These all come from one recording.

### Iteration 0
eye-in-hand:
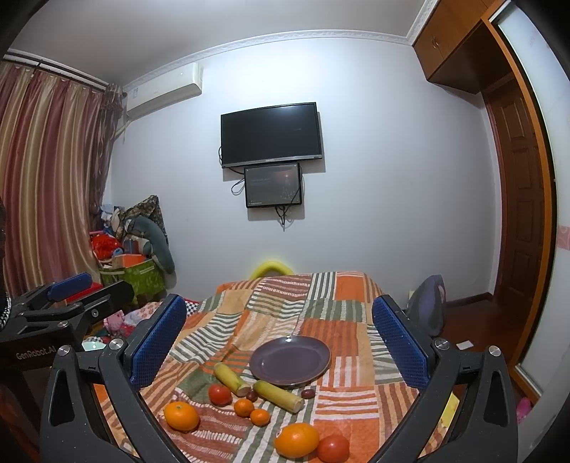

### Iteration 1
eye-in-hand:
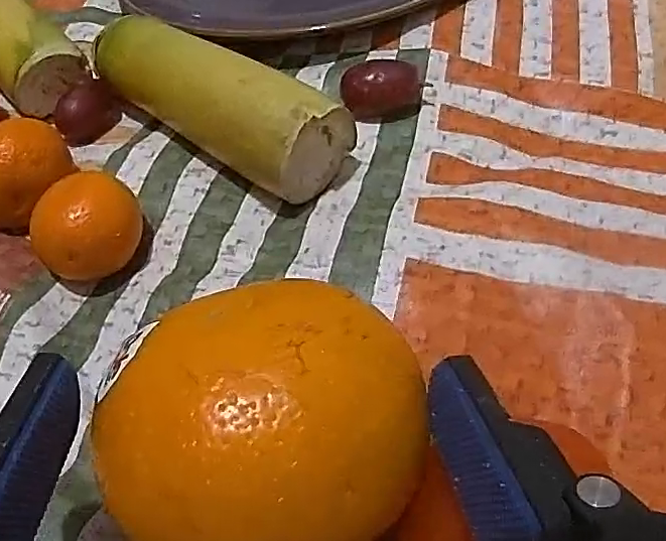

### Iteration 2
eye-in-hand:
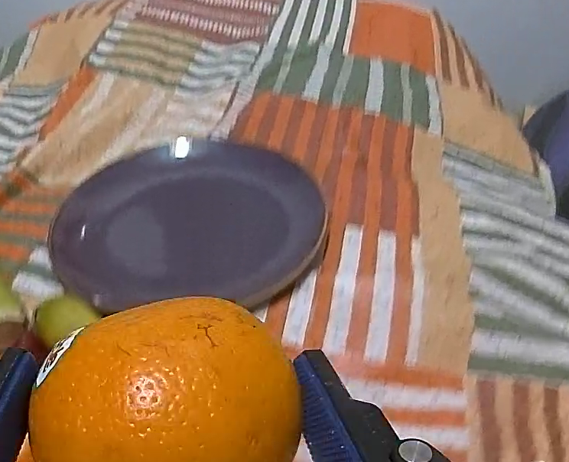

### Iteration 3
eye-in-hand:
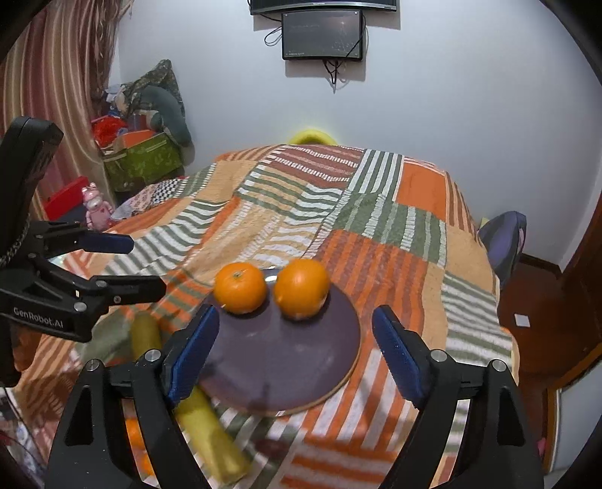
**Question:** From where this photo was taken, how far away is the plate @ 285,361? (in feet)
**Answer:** 0.7

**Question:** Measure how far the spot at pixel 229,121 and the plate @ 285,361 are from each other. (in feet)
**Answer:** 4.7

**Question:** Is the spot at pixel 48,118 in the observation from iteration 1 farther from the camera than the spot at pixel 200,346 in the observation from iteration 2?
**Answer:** Yes

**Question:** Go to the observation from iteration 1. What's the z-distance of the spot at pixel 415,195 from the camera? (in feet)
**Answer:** 0.6

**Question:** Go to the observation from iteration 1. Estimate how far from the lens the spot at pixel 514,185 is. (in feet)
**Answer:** 0.6

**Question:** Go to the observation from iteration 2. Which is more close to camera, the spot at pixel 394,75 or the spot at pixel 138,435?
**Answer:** spot at pixel 138,435

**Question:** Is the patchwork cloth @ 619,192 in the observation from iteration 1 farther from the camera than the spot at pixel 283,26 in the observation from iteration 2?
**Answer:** No

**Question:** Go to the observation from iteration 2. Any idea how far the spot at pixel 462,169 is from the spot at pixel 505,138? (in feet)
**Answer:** 0.3

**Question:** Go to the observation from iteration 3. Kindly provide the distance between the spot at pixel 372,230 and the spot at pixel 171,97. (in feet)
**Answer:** 5.1

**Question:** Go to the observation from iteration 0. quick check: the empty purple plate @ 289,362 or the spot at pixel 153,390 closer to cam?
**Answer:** spot at pixel 153,390

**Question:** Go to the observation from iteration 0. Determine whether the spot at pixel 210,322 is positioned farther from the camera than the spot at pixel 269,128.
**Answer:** No

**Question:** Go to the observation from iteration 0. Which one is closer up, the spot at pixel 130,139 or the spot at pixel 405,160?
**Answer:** spot at pixel 405,160

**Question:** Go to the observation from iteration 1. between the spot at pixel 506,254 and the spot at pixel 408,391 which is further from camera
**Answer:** spot at pixel 506,254

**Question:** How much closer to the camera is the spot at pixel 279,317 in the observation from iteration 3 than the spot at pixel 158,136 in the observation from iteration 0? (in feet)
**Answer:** 4.6

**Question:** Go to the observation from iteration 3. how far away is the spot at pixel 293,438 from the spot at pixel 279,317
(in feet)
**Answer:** 0.5

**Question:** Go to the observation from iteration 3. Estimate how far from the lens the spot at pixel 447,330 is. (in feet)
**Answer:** 0.7

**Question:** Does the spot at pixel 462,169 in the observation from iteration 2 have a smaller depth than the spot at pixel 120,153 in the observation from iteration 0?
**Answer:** Yes

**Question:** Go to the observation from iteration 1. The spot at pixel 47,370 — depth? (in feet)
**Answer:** 0.3

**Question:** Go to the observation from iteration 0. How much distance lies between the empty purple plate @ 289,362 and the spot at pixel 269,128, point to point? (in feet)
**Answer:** 4.8

